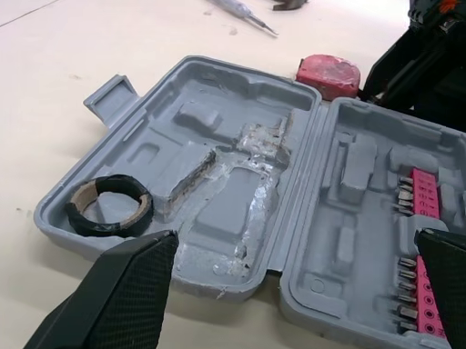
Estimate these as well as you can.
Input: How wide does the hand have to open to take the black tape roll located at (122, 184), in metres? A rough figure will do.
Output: Roughly 0.04 metres.
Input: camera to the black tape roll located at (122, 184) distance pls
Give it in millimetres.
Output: I'd estimate 197 millimetres.
